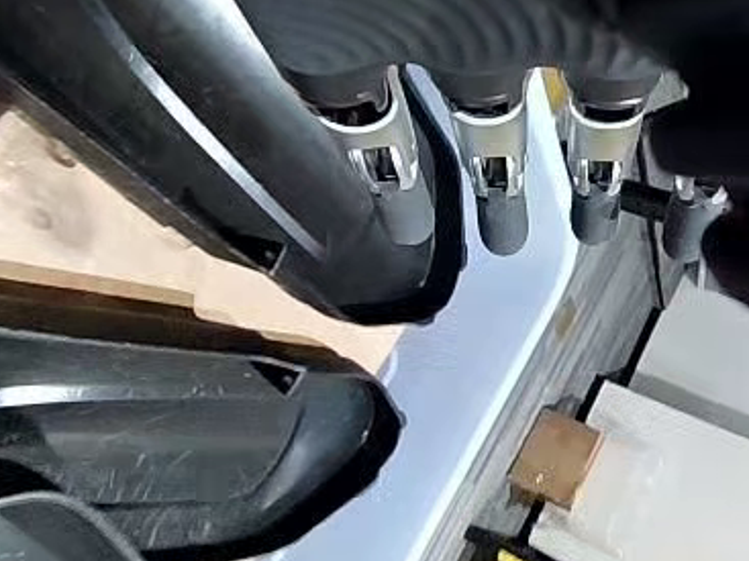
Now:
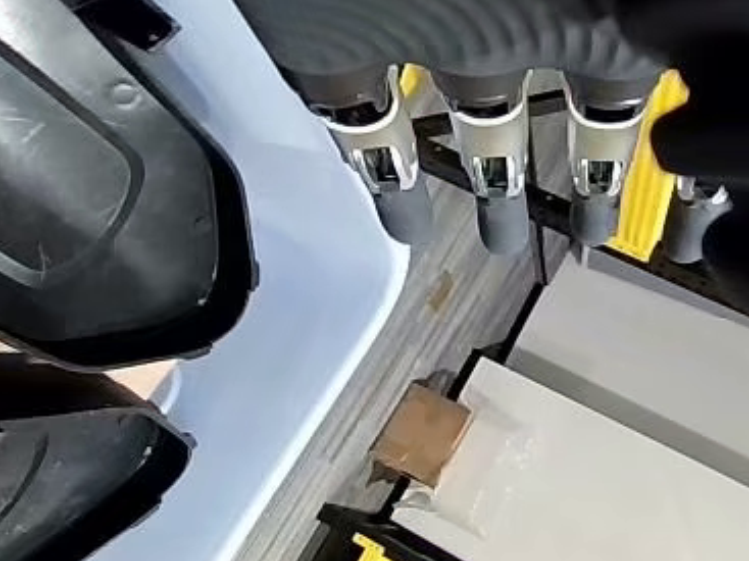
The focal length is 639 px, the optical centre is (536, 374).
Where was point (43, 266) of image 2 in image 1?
[328, 244]
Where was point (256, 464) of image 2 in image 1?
[463, 430]
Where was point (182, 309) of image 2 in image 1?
[409, 288]
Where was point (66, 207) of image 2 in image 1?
[342, 195]
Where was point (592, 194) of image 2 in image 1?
on the gripper
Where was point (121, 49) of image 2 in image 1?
hidden
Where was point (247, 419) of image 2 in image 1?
[454, 392]
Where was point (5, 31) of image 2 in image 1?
hidden
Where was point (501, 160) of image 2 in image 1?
on the gripper
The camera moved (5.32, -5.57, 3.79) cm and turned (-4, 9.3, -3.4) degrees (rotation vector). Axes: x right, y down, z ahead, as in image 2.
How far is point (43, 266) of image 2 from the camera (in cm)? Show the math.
In image 1: (328, 244)
Lens distortion: small
With the camera's turn undone = (328, 244) rotated by (4, -9.3, 3.4) degrees = (211, 169)
Shift in x = 211 - 43 = 168 px
Pixels from centre = 211 - 536 = -325 px
Depth = (focal length × move right - pixels from centre × move ahead) / shift = (639 × 5.32 - (-325) × 3.79) / 168 = (3399.48 - (-1231.75)) / 168 = 4631.23 / 168 = 27.6 cm
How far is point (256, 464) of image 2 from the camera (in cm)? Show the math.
In image 1: (463, 430)
Lens distortion: small
With the camera's turn undone = (463, 430) rotated by (4, -9.3, 3.4) degrees = (353, 379)
Shift in x = 353 - 256 = 97 px
Pixels from centre = 353 - 536 = -183 px
Depth = (focal length × move right - pixels from centre × move ahead) / shift = (639 × 5.32 - (-183) × 3.79) / 97 = (3399.48 - (-693.57)) / 97 = 4093.05 / 97 = 42.2 cm
